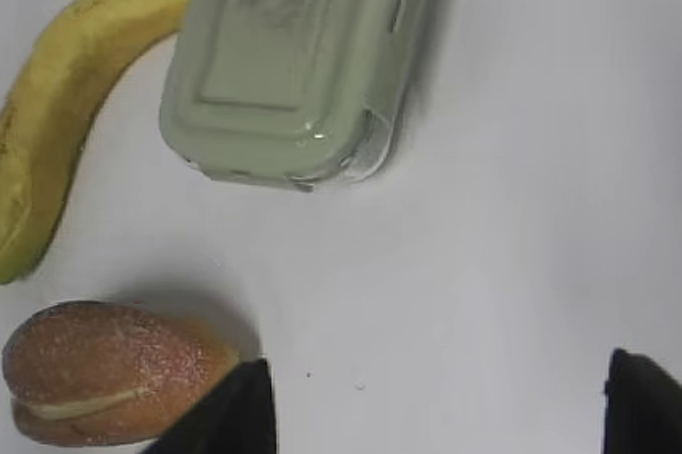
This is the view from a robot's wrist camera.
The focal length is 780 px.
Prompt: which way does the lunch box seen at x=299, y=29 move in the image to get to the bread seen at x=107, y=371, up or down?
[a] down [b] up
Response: [a]

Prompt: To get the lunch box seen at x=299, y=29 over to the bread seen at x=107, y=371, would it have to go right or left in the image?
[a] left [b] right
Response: [a]

